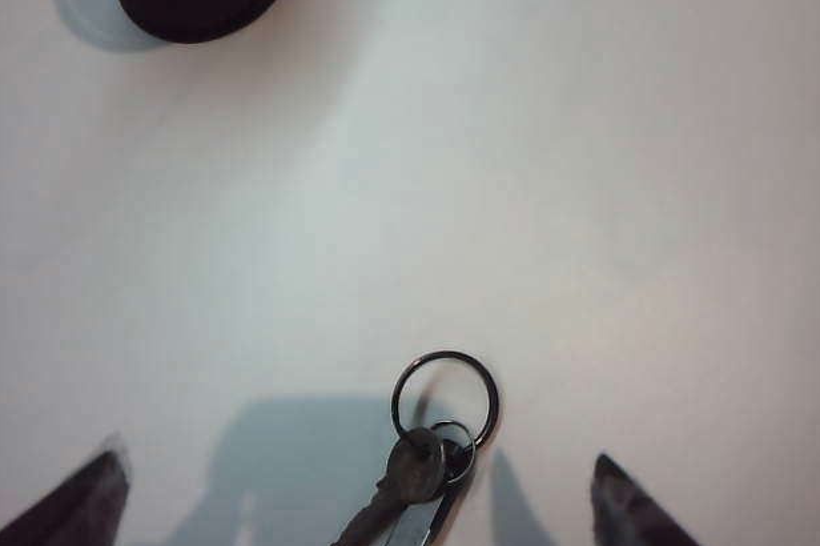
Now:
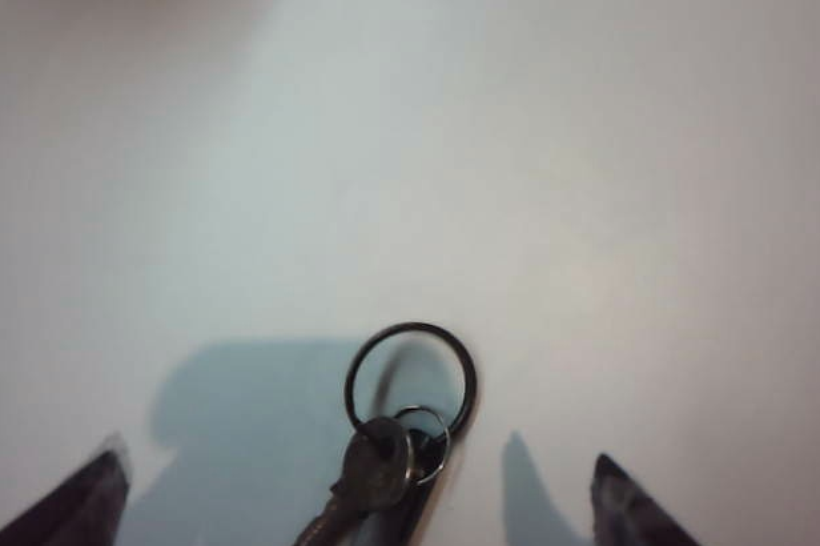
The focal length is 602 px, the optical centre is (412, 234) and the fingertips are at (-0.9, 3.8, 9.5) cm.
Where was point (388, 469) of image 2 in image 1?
[424, 470]
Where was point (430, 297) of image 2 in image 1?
[464, 328]
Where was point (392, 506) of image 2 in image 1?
[426, 500]
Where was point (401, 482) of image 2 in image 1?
[434, 481]
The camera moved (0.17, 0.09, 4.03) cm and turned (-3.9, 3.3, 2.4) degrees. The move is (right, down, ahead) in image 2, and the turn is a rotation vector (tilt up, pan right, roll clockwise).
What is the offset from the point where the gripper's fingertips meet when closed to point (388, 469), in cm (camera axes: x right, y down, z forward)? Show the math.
In image 1: (424, 470)
Lens distortion: small
With the camera's turn undone = (424, 470) rotated by (3.9, -3.3, -2.4) degrees = (398, 424)
Disparity in y = 424 - 469 = -45 px
Pixels from centre = 424 - 234 = 190 px
Depth = (focal length * move down - pixels from centre * move ahead) / disparity = (602 * 0.09 - 190 * 4.03) / (-45) = (54.18 - 765.7) / (-45) = -711.52 / (-45) = 15.8 cm
Right of the camera = (x - centre x) * depth / focal length = (388 - 412) * 15.8 / 602 = -0.6 cm
Down from the camera = (y - centre y) * depth / focal length = (469 - 234) * 15.8 / 602 = 6.2 cm
From the fingertips = (right, down, depth) - fingertips = (-0.6, 6.2, 15.8) - (-0.9, 3.8, 9.5) = (0.3, 2.4, 6.3) cm
Between the fingers? no
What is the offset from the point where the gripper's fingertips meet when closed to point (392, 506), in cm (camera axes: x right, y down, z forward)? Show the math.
In image 1: (426, 500)
Lens distortion: small
With the camera's turn undone = (426, 500) rotated by (3.9, -3.3, -2.4) degrees = (401, 452)
Disparity in y = 452 - 506 = -54 px
Pixels from centre = 452 - 234 = 218 px
Depth = (focal length * move down - pixels from centre * move ahead) / disparity = (602 * 0.09 - 218 * 4.03) / (-54) = (54.18 - 878.54) / (-54) = -824.36 / (-54) = 15.3 cm
Right of the camera = (x - centre x) * depth / focal length = (392 - 412) * 15.3 / 602 = -0.5 cm
Down from the camera = (y - centre y) * depth / focal length = (506 - 234) * 15.3 / 602 = 6.9 cm
From the fingertips = (right, down, depth) - fingertips = (-0.5, 6.9, 15.3) - (-0.9, 3.8, 9.5) = (0.4, 3.1, 5.8) cm
Between the fingers? no
